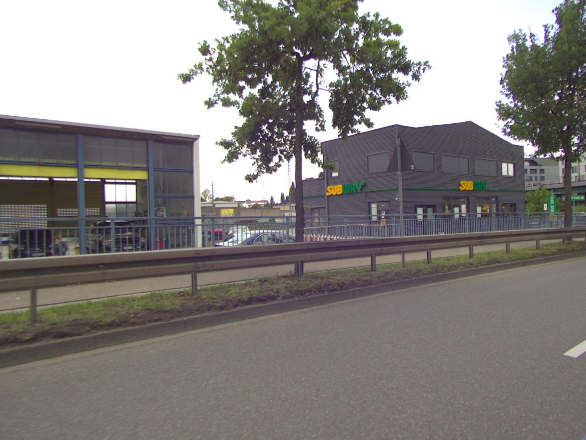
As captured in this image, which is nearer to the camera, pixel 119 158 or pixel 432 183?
pixel 119 158

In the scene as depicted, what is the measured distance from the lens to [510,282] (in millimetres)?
7988

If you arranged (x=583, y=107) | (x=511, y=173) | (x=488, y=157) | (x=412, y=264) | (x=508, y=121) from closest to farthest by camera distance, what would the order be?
(x=412, y=264) < (x=583, y=107) < (x=508, y=121) < (x=488, y=157) < (x=511, y=173)

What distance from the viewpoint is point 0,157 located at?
16.5 meters

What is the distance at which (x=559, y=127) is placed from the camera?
1280 cm

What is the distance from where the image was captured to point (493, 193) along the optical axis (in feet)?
104

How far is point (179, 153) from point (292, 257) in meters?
17.9

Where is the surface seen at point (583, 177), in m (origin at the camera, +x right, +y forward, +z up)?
(56.38, 75.21, 8.00)

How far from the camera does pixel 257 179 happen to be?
26.0 feet

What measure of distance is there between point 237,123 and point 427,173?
68.7 ft

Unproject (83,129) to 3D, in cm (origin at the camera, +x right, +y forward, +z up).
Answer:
(-951, 1819, 394)

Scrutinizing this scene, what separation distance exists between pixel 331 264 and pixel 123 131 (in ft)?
44.9

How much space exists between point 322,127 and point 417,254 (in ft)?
18.0

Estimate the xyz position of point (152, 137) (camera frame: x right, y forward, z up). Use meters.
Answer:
(-7.05, 20.03, 3.98)

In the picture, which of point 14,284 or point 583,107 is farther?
point 583,107

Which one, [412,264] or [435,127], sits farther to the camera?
[435,127]

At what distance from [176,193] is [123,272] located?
1642 cm

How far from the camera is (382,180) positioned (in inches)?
1020

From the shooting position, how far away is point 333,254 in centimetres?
715

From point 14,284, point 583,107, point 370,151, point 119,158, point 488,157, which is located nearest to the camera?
point 14,284

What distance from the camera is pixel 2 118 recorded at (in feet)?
52.3

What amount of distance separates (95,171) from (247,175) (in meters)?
13.5

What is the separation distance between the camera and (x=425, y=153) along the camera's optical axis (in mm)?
26529
